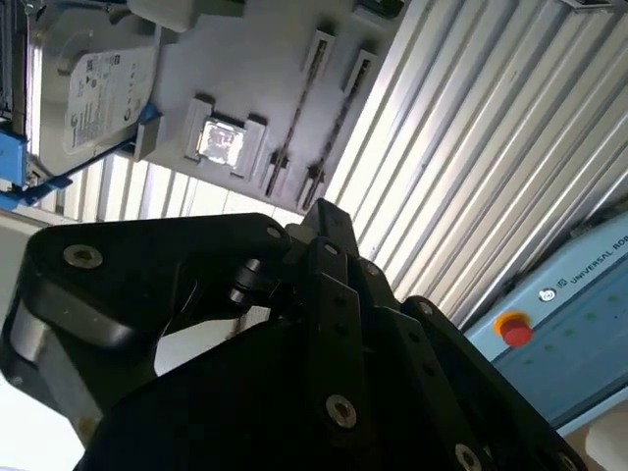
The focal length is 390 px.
(1) Of the spot at [161, 153] and the spot at [499, 14], which has the smaller depth? Answer in JSON.
Solution: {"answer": "spot at [499, 14]"}
(2) Give me the range from the camera to the red button located at [514, 330]. Give it in centimeters. Answer in JSON.
Solution: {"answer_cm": 39.3}
(3) Checking: how far is the ram located at [297, 112] from the red button located at [514, 330], in centimeters? Answer in JSON.
Solution: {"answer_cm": 30.4}
(4) Give the 3D distance separating the spot at [171, 56] and the spot at [595, 252]. Give it in centimeters. Answer in JSON.
Solution: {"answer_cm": 41.9}
(5) Give me the range from the camera to the spot at [600, 76]. Give it in centimeters. Answer in JSON.
Solution: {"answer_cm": 32.0}
